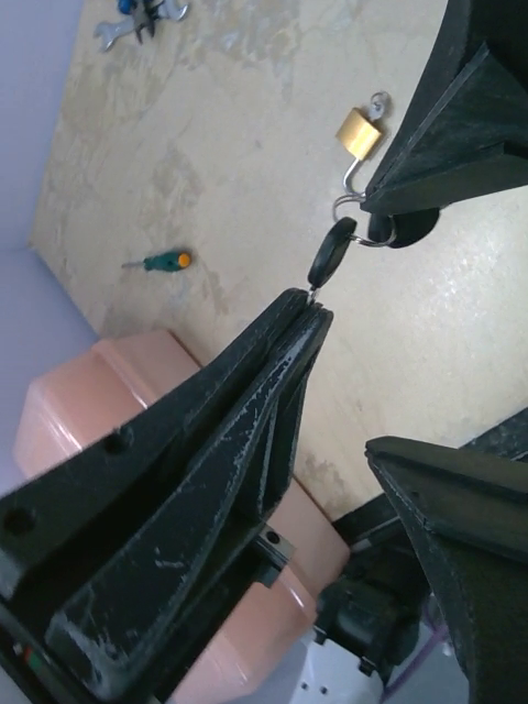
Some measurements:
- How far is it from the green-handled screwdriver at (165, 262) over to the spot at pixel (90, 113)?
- 24.8 cm
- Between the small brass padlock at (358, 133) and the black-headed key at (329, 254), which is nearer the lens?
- the black-headed key
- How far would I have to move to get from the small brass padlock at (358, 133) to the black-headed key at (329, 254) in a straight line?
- 31.7 cm
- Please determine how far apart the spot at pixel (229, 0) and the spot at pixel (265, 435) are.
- 48.6 cm
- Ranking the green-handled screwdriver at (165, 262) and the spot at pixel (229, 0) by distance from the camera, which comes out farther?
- the green-handled screwdriver at (165, 262)
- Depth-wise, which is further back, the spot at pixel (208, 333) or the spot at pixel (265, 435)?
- the spot at pixel (208, 333)
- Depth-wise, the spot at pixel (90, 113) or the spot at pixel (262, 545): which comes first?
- the spot at pixel (262, 545)
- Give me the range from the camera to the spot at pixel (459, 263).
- 41.4 cm
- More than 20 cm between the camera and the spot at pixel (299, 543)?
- yes
